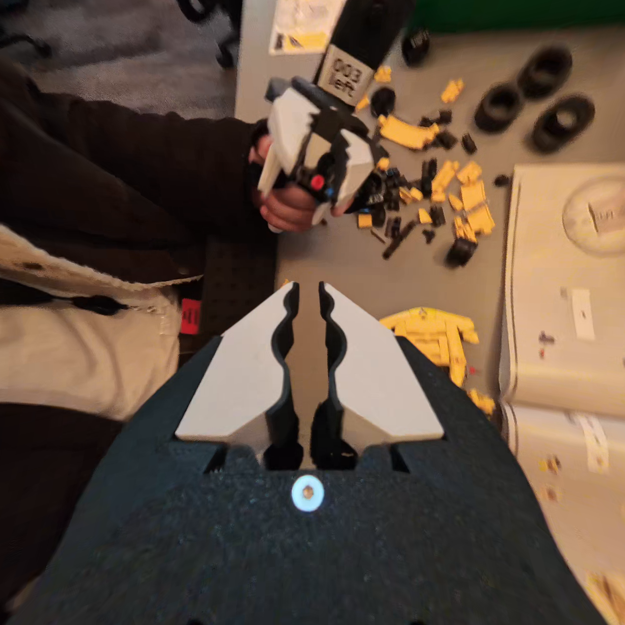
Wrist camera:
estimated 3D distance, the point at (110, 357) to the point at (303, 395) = 24 cm.
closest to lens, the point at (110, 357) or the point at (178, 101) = The point at (110, 357).
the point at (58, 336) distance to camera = 27 cm.
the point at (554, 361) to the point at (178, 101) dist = 170 cm.
